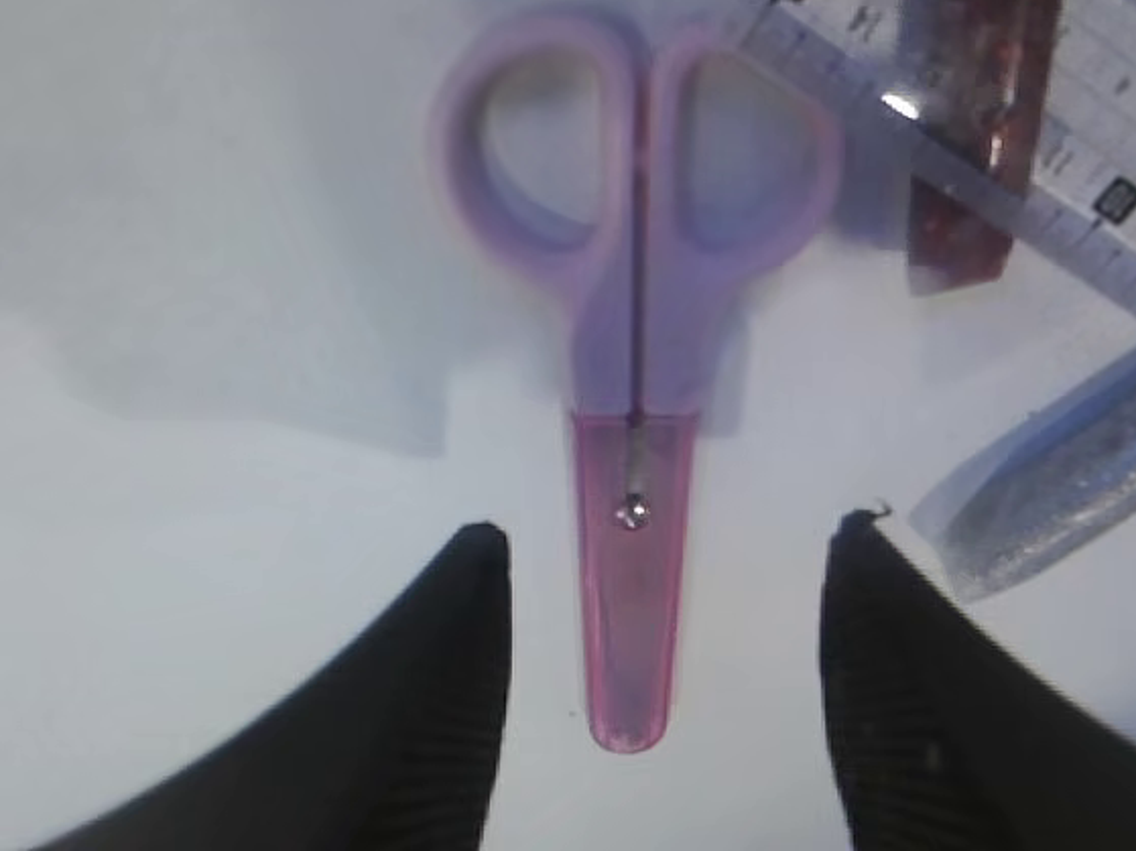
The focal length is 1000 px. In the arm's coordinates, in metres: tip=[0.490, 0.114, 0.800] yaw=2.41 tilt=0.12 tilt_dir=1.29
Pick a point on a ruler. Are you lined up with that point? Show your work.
Ruler: at (974, 102)
Spot straight below the gripper: (658, 455)
Gap right in the picture ≈ 0.036 m
Gap up in the picture ≈ 0.054 m
Picture right, in the arm's axes = (cos(yaw), sin(yaw)) = (cos(2.41), sin(2.41)) = (-0.744, 0.668)
Picture up, in the arm's axes = (-sin(yaw), cos(yaw)) = (-0.668, -0.744)
Move = gap right * picture right + gap up * picture up = 0.036 * (-0.744, 0.668) + 0.054 * (-0.668, -0.744) = (-0.063, -0.016) m
Goal = tip + move = (0.490, 0.114) + (-0.063, -0.016) = (0.427, 0.098) m
Distance to move = sqrt((-0.063)^2 + (-0.016)^2) = 0.065 m
Lined up (within 0.02 m)? 0.065 >= 0.02, so no
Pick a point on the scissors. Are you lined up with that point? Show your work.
Scissors: at (633, 384)
Spot straight below the gripper: (658, 455)
Gap right in the picture ≈ -0.004 m
Gap up in the picture ≈ 0.012 m
Picture right, in the arm's axes = (cos(yaw), sin(yaw)) = (cos(2.41), sin(2.41)) = (-0.744, 0.668)
Picture up, in the arm's axes = (-sin(yaw), cos(yaw)) = (-0.668, -0.744)
Move = gap right * picture right + gap up * picture up = -0.004 * (-0.744, 0.668) + 0.012 * (-0.668, -0.744) = (-0.005, -0.012) m
Goal = tip + move = (0.490, 0.114) + (-0.005, -0.012) = (0.485, 0.102) m
Distance to move = sqrt((-0.005)^2 + (-0.012)^2) = 0.013 m
Lined up (within 0.02 m)? 0.013 < 0.02, so yes
